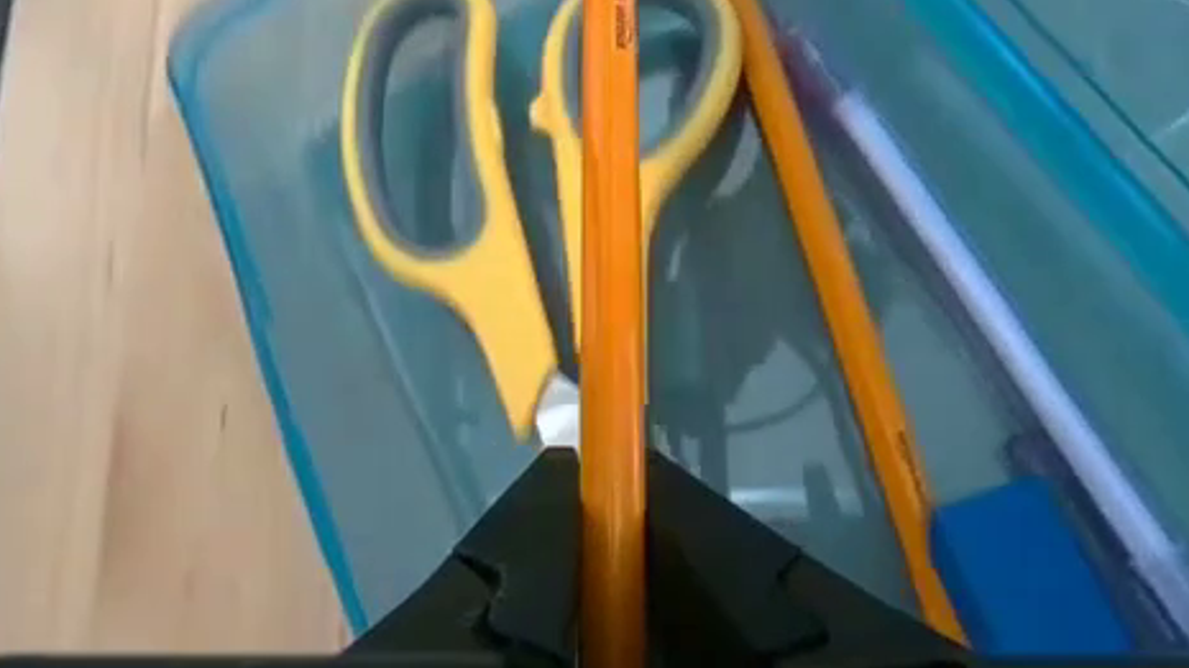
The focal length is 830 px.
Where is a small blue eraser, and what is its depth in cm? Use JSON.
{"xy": [1036, 569], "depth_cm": 12.3}
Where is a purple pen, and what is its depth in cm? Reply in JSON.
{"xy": [1001, 334], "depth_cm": 13.8}
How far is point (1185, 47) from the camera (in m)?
0.147
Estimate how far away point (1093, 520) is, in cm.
12.5
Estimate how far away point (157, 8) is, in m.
0.233
